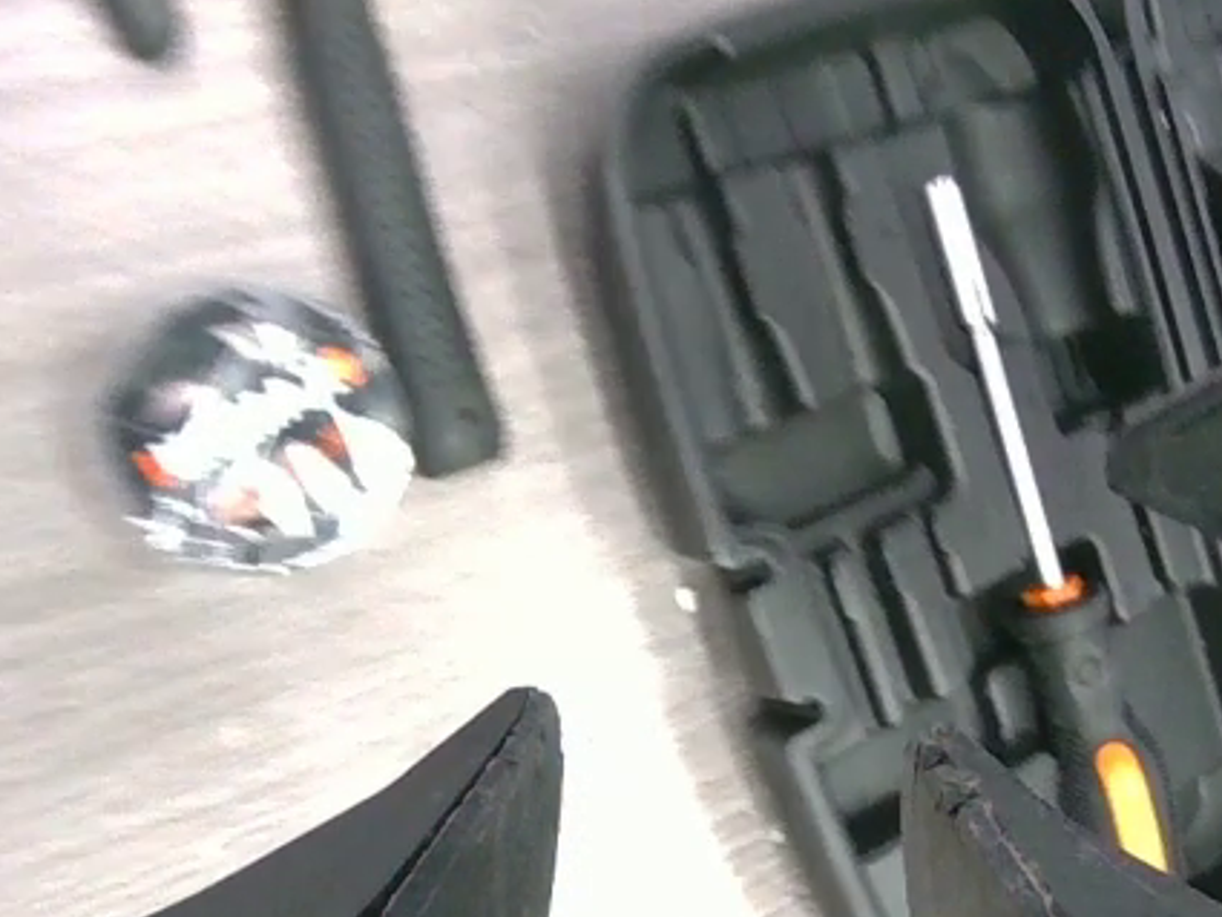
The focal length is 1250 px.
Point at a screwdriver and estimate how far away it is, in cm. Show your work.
Pixel: (343, 58)
Edges: (333, 196), (421, 169)
Apparent span = √((421 − 333)² + (196 − 169)²) = 92 px
Real span ≈ 1.8 cm
Depth = focal length × real span / apparent span = 1250 × 1.8 / 92 = 24.5 cm
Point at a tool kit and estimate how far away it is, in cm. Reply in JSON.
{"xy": [1206, 130], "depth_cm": 33.9}
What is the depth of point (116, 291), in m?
0.234
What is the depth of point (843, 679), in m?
0.274
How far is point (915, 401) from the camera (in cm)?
29.1
